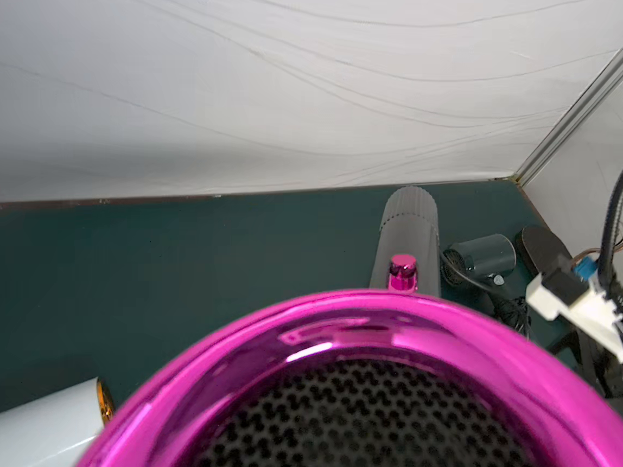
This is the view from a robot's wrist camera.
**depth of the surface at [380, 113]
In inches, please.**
22.4 inches.

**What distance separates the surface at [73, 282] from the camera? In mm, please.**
464 millimeters.

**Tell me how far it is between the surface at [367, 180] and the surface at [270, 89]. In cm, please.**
26.6 centimeters.

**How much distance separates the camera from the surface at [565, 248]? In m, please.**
0.697 meters.

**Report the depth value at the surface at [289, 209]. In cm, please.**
60.5 centimeters.

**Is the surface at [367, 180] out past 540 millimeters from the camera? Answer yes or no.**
Yes.

